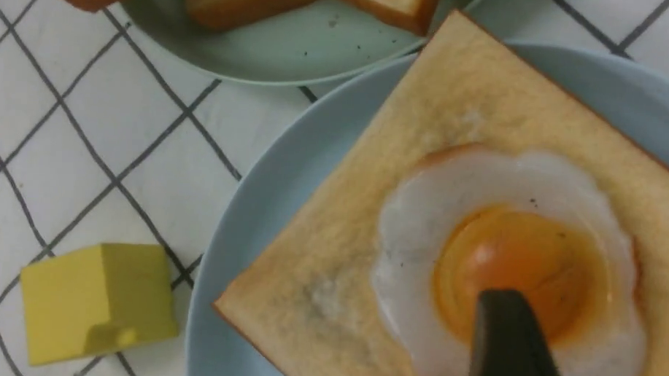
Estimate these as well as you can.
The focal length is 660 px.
What's the depth to the surface at (586, 1)?
1: 20.6 cm
2: 9.6 cm
1
closer to camera: the surface at (439, 259) or the surface at (278, 44)?
1: the surface at (439, 259)
2: the surface at (278, 44)
1
Distance from camera: which is greater, the surface at (214, 72) or the surface at (654, 148)?
1: the surface at (654, 148)
2: the surface at (214, 72)
2
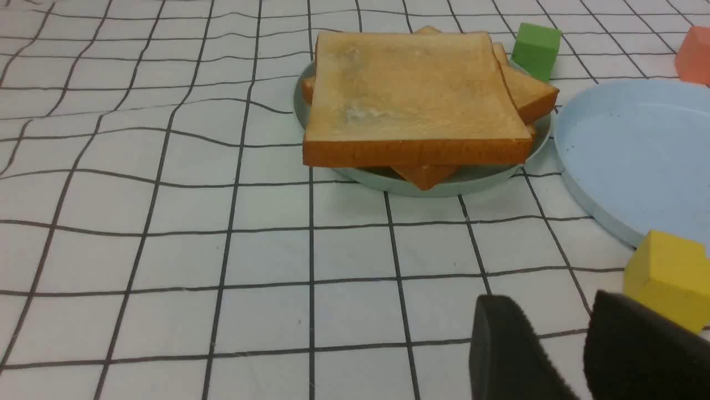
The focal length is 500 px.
What's the depth to the surface at (368, 209)?
1: 124.2 cm
2: 62.6 cm
3: 31.5 cm
3
closer to camera: the surface at (517, 73) or the surface at (419, 311)?
1: the surface at (419, 311)
2: the surface at (517, 73)
1
Distance from camera: which is greater, the surface at (170, 21) or the surface at (29, 164)?
1: the surface at (29, 164)
2: the surface at (170, 21)
2
